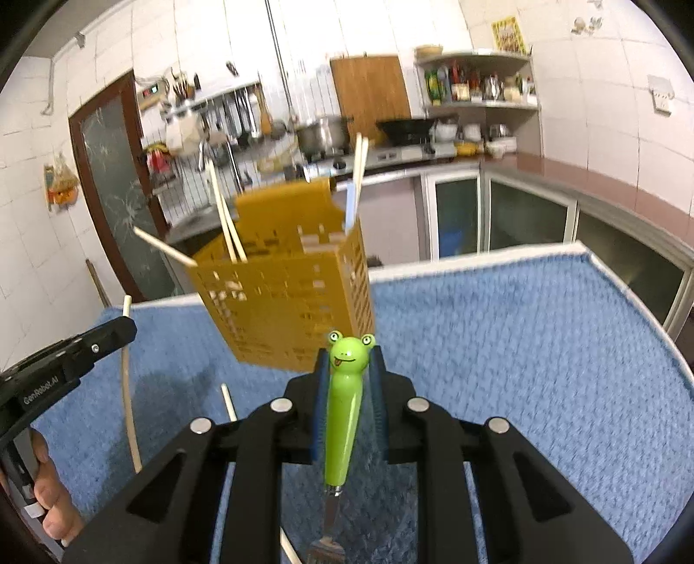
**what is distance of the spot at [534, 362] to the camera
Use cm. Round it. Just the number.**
20

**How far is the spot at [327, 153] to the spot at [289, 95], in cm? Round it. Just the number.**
53

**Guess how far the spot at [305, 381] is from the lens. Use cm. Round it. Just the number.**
9

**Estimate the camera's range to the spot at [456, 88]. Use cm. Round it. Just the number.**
110

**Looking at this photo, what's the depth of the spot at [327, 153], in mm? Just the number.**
1065

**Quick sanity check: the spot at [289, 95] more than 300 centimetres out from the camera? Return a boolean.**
False

